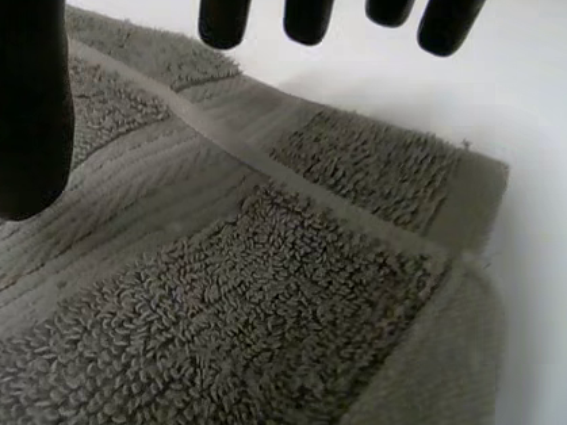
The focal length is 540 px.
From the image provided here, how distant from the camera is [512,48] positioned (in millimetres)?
377

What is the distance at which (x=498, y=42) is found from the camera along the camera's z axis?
0.38 meters

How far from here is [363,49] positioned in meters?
0.34

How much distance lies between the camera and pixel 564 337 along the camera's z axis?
0.692 ft

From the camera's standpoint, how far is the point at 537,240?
0.25 meters

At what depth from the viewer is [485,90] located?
1.093ft

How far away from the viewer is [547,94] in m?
0.34
